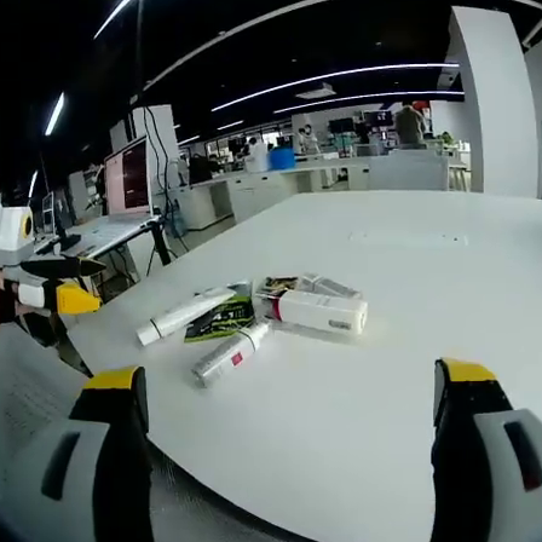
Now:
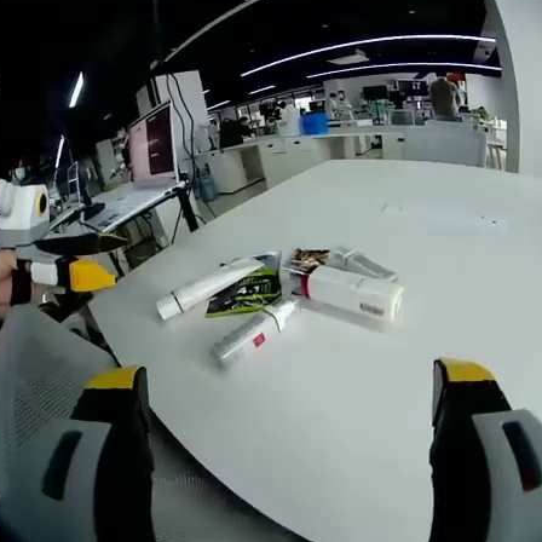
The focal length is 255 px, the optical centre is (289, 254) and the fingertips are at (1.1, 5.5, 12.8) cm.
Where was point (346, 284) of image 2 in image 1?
[315, 304]
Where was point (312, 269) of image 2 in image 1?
[282, 293]
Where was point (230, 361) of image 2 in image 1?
[211, 378]
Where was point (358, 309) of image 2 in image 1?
[327, 326]
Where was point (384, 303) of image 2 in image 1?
[350, 318]
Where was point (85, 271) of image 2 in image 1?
[70, 294]
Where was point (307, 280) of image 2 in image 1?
[278, 303]
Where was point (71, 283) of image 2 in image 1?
[58, 306]
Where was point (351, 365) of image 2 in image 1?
[324, 377]
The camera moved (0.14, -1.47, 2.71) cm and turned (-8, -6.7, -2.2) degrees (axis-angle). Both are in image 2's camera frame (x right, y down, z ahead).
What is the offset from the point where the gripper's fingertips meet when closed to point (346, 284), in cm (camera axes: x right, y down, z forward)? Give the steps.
In image 1: (315, 304)
Lens distortion: small
Corrected for the turn = (315, 304) rotated by (8, 6.7, 2.2) degrees = (344, 270)
Shift in y = 270 - 284 = -14 px
Pixels from centre = 270 - 254 = 16 px
Depth = (focal length × move down - pixels from centre × move ahead) / shift = (255 × (-1.47) - 16 × 2.71) / (-14) = (-374.85 - 43.36) / (-14) = -418.21 / (-14) = 29.9 cm
Right of the camera = (x - centre x) × depth / focal length = (346 - 289) × 29.9 / 255 = 6.7 cm
Down from the camera = (y - centre y) × depth / focal length = (284 - 254) × 29.9 / 255 = 3.5 cm
From the fingertips = (right, down, depth) - fingertips = (6.7, 3.5, 29.9) - (1.1, 5.5, 12.8) = (5.6, -2.0, 17.1) cm
Would the fingertips close on that exact spot? no
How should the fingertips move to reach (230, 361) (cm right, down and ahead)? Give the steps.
In image 1: (211, 378)
Lens distortion: too large to triangulate
Estimated depth ≈ 25.6 cm
Right of the camera ≈ -6.5 cm
Down from the camera ≈ 11.7 cm
From the fingertips = (right, down, depth) - fingertips = (-6.5, 11.7, 25.6) - (1.1, 5.5, 12.8) = (-7.6, 6.2, 12.8) cm
Would the fingertips close on that exact spot? no
